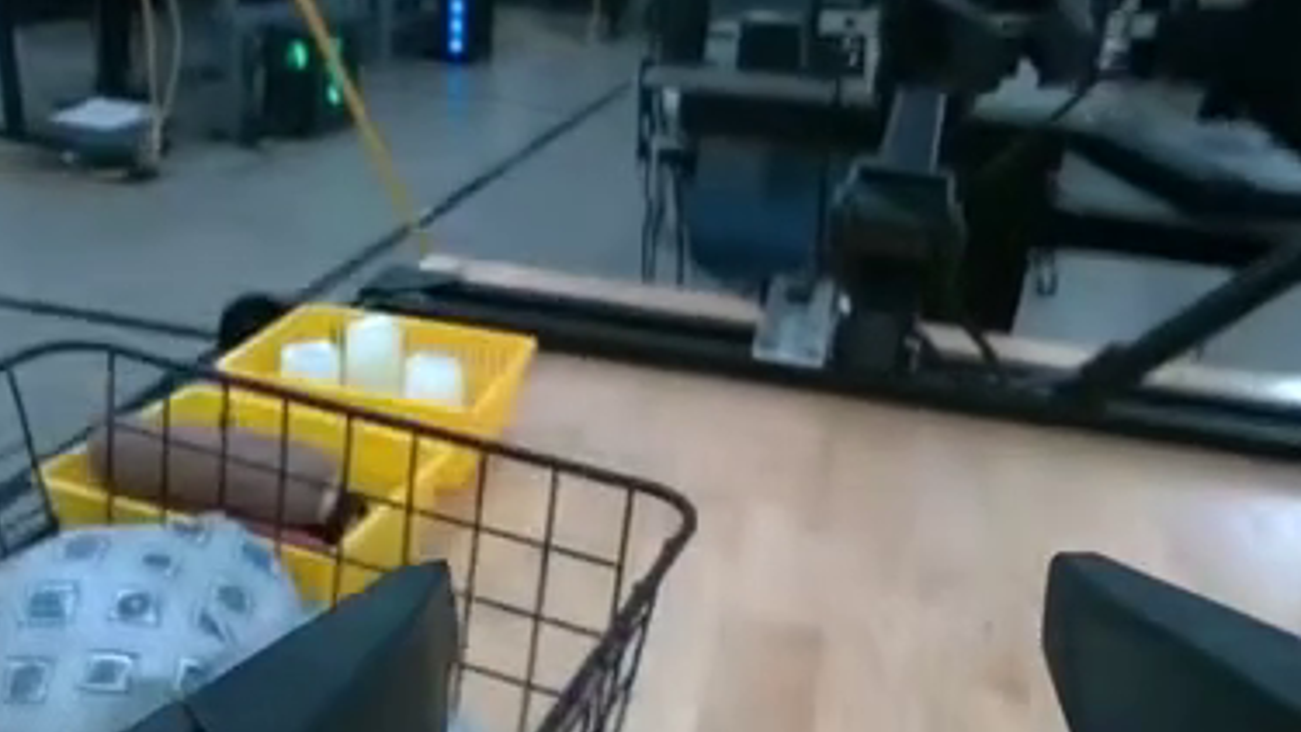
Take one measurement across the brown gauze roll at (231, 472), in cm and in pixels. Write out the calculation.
Actual span ~ 11.1 cm
Edge pixels: (90, 448), (340, 492)
Span in the image = sqrt((340 - 90)**2 + (492 - 448)**2) = 254 px
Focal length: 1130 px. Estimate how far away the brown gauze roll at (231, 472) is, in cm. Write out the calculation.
Depth = focal length * actual span / span in the image = 1130 * 11.1 / 254 = 49.4 cm
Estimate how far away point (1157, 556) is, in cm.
64.0
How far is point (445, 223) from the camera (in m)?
3.785
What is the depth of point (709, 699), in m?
0.496
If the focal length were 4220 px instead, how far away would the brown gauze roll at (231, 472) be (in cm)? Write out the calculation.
Depth = focal length * actual span / span in the image = 4220 * 11.1 / 254 = 184.4 cm
